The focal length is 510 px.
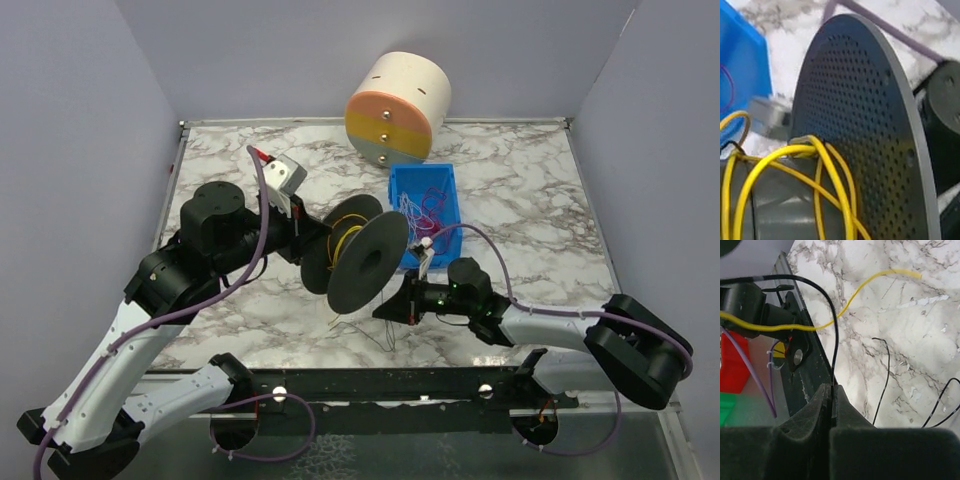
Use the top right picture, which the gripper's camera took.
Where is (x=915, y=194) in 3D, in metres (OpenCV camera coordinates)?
(0.021, 0.021, 0.151)

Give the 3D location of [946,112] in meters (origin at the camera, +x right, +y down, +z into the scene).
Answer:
(0.063, -0.003, 0.340)

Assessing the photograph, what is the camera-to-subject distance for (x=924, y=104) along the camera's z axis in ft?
1.150

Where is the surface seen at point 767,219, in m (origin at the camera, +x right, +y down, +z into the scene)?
(-0.027, 0.037, 0.186)

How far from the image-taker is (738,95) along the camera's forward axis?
1.819 feet

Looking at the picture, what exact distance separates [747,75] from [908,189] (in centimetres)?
39.9

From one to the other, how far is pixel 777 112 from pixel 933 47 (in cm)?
48.7

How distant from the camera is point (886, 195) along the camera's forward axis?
16.8 centimetres

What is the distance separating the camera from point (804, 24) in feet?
2.279

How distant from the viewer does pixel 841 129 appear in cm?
20.2

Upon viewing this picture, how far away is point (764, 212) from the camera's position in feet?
0.612

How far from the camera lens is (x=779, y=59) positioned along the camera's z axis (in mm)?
649

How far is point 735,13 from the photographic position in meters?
0.504

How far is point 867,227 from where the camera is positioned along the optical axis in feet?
0.577
